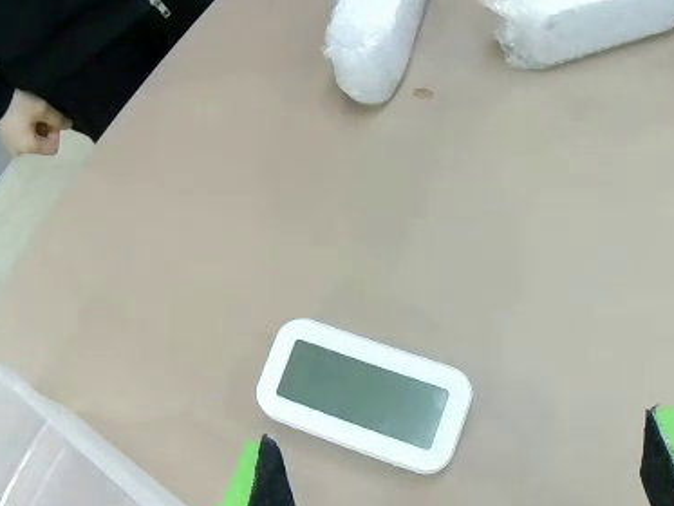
check: width of the white rectangular plastic clock < 1.3 inches? no
How long is the white rectangular plastic clock physically? Tell me briefly. Probably 5.3 inches.
Find the depth of the white rectangular plastic clock. Tell me briefly. Close to 16.2 inches.
